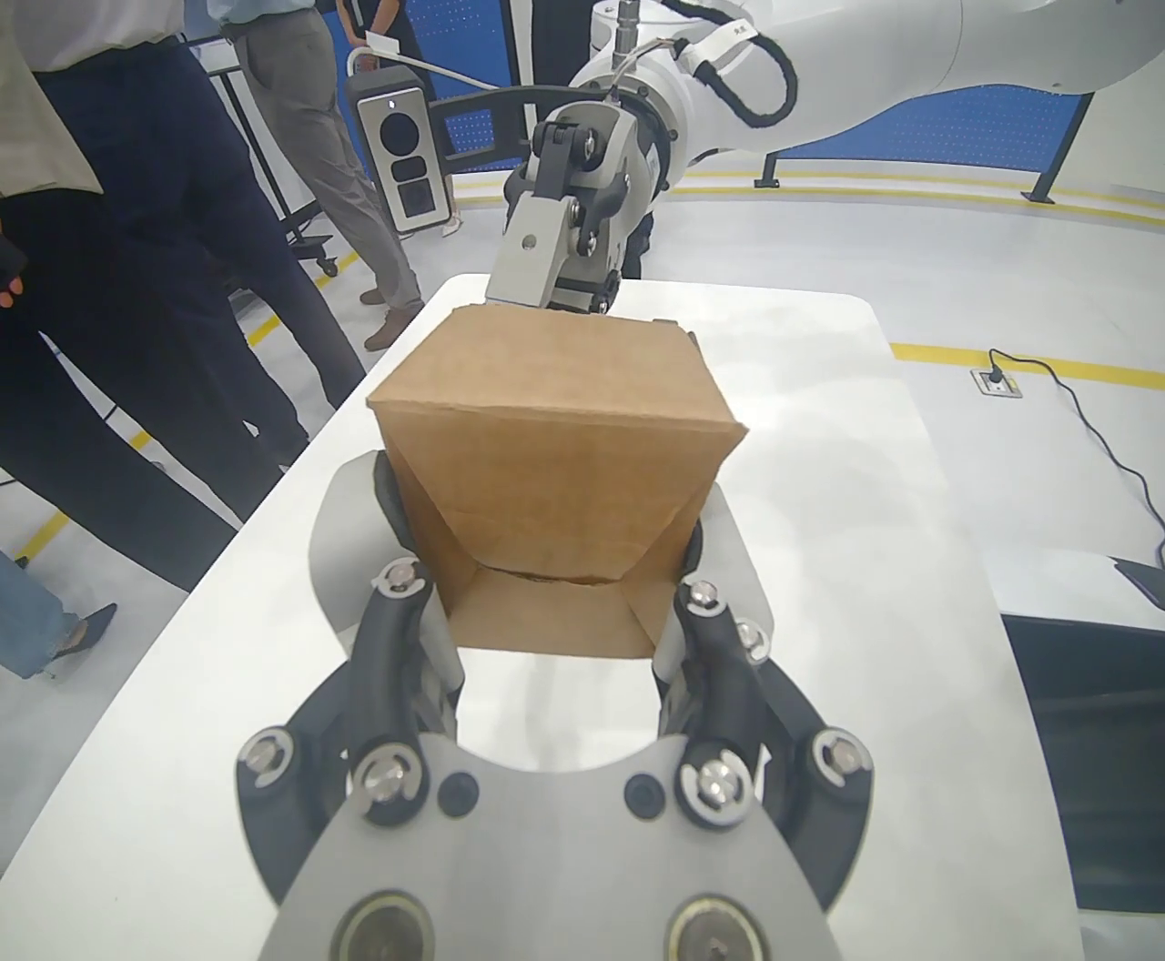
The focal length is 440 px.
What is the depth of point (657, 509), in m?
0.098
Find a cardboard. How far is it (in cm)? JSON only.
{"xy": [556, 451], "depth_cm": 9.0}
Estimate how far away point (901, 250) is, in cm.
185.5
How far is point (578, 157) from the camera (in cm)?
16.2
